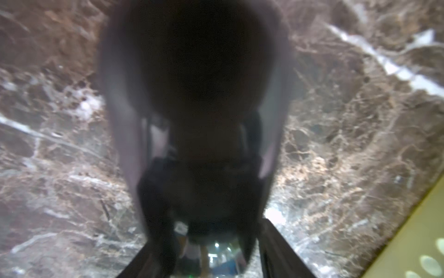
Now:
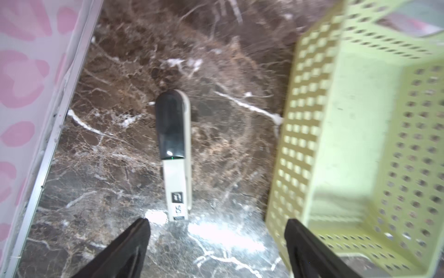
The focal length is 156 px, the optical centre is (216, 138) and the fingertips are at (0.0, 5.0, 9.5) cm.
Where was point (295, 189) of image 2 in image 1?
out of view
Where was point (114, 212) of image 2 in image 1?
[94, 262]
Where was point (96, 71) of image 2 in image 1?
out of view
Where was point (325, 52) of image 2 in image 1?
out of view
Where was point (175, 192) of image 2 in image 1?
out of view
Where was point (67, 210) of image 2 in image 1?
[16, 255]
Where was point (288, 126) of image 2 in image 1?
out of view
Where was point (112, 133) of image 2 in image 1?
[57, 134]
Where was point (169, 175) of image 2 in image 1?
out of view
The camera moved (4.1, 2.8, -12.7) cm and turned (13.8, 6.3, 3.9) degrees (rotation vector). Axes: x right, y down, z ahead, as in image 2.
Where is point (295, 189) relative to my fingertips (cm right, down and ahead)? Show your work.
Same point in image 1: out of view, so can't triangulate
Depth by eye ≈ 18.3 cm
Right of the camera ≈ 9.3 cm
Down from the camera ≈ 5.6 cm
From the fingertips = (right, down, depth) - fingertips = (9.3, 5.6, 18.3) - (0.0, 5.0, 9.5) = (9.3, 0.6, 8.8) cm
Is that point where the fingertips would close? no
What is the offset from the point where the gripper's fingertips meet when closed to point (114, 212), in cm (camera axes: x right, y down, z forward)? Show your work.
Same point in image 1: (94, 262)
Lens distortion: small
With the camera's turn undone = (94, 262) rotated by (-13.8, -6.3, -3.9) degrees = (32, 377)
Disparity in y = 377 - 212 = 165 px
Pixels from centre = 377 - 138 = 239 px
Depth = (focal length · move down - pixels from centre · move ahead) / disparity = (156 · 2.8 - 239 · (-12.7)) / 165 = (436.8 - (-3035.3)) / 165 = 3472.1 / 165 = 21.0 cm
Right of the camera ≈ -13.8 cm
Down from the camera ≈ 9.3 cm
From the fingertips = (right, down, depth) - fingertips = (-13.8, 9.3, 21.0) - (0.0, 5.0, 9.5) = (-13.8, 4.3, 11.5) cm
Is that point where the fingertips would close? no
